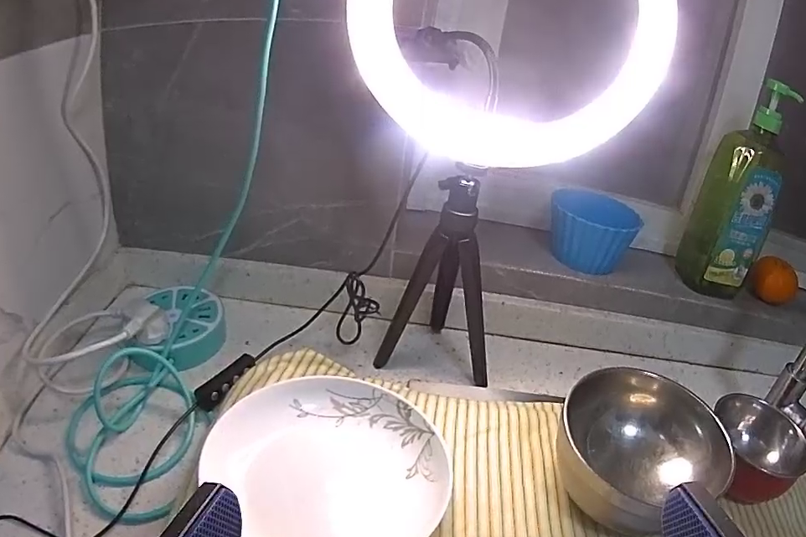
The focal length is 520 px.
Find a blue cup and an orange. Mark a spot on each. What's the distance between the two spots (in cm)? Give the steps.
Blue cup: at (594, 229), depth: about 54.1 cm
Orange: at (771, 276), depth: about 59.9 cm
Difference across the image: about 27.8 cm
Depth difference = 59.9 - 54.1 = 5.8 cm
Straight-line distance = sqrt(difference across the image^2 + depth difference^2) = sqrt(27.8^2 + 5.8^2) = 28.4 cm
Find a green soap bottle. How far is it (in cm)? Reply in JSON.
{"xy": [738, 196], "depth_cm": 51.7}
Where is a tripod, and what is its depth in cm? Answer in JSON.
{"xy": [450, 249], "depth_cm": 46.4}
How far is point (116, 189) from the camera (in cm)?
50.9
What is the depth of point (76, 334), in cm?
46.9
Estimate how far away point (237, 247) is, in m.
0.559
